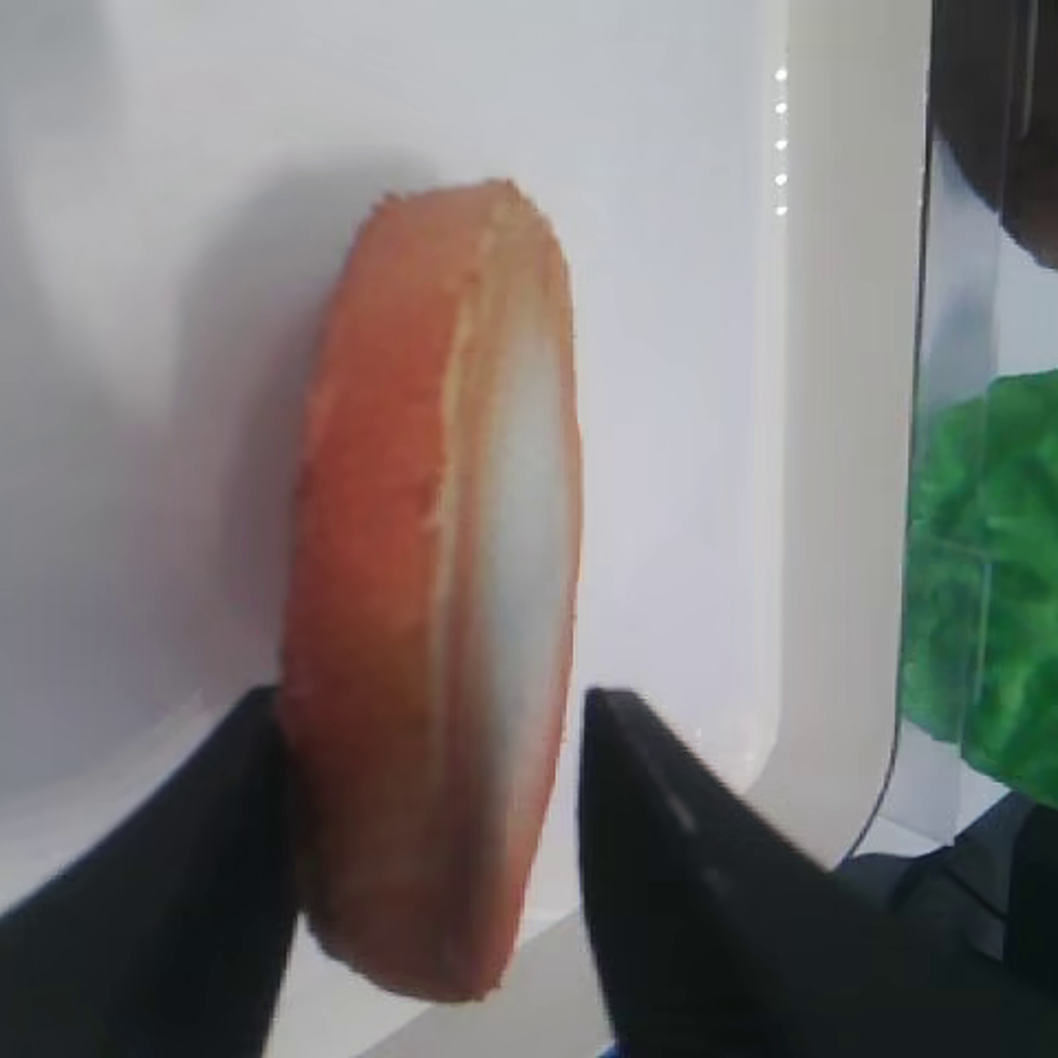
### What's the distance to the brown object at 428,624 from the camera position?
By my estimate, the brown object at 428,624 is 95mm from the camera.

